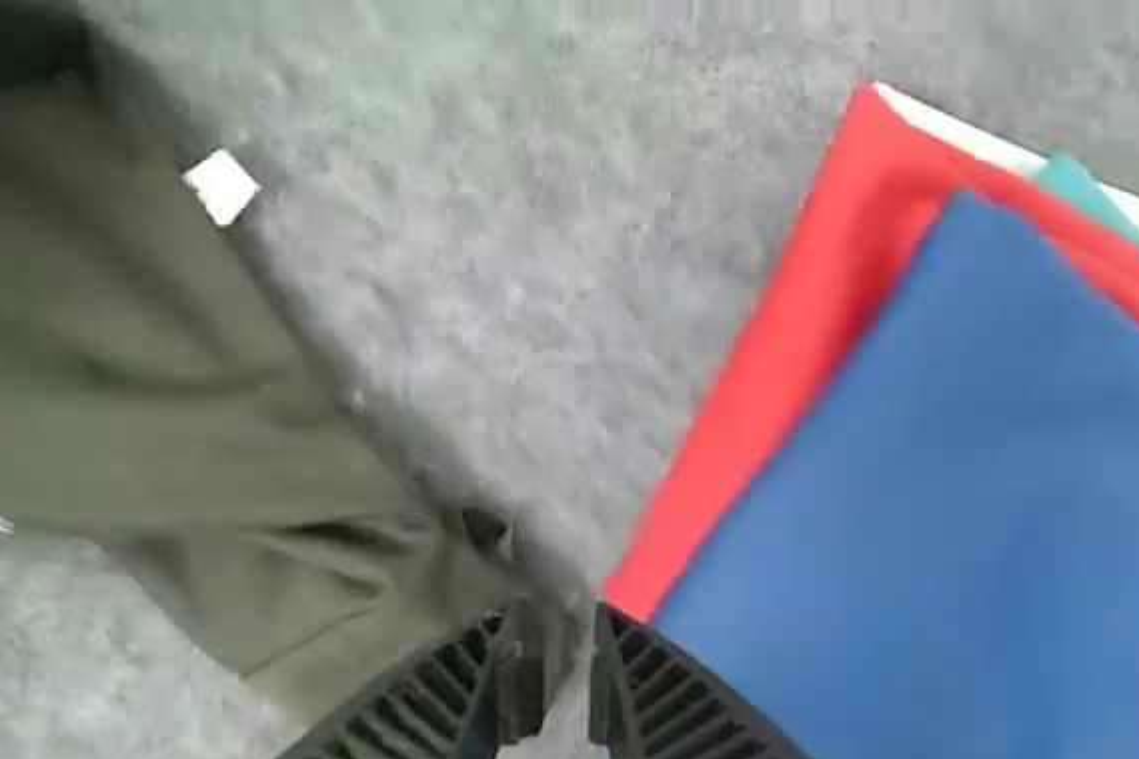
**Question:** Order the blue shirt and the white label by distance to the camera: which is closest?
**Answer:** The blue shirt.

